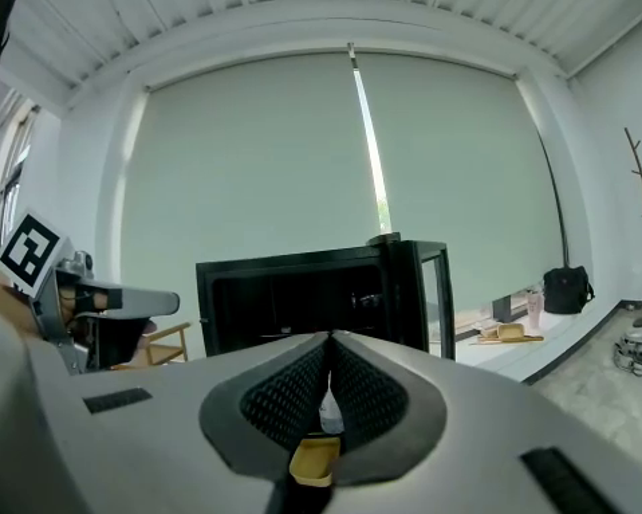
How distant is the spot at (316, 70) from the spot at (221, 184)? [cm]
108.2

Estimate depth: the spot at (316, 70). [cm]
110.5

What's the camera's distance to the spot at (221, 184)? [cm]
110.5

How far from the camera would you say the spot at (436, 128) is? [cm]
110.2

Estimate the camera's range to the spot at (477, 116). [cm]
110.9

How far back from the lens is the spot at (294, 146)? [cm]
110.4

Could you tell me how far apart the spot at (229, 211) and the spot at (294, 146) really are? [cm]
54.5

